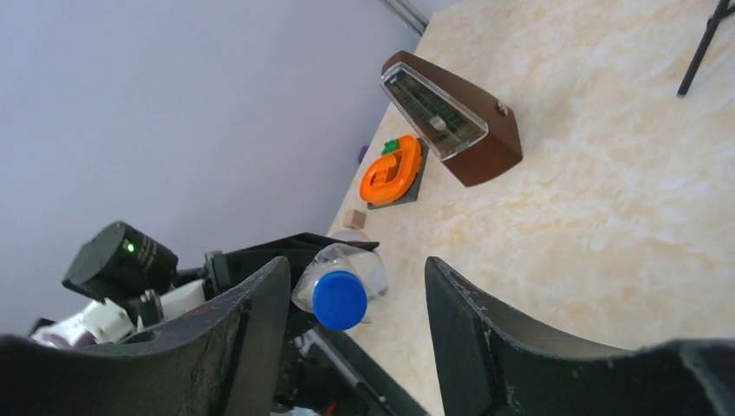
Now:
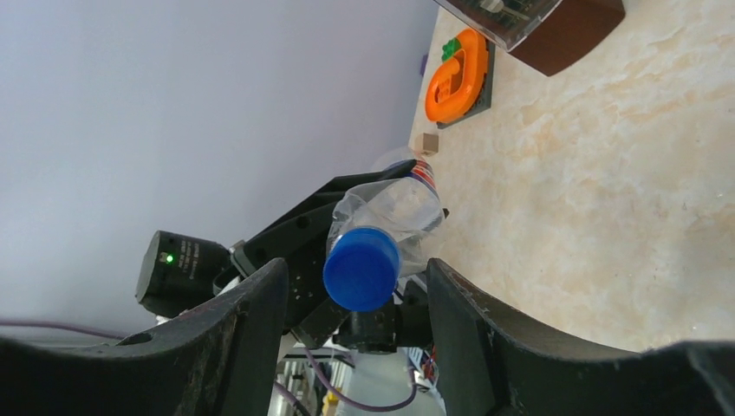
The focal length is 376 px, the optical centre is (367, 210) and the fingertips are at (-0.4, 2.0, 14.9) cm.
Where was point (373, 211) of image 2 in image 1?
[349, 263]
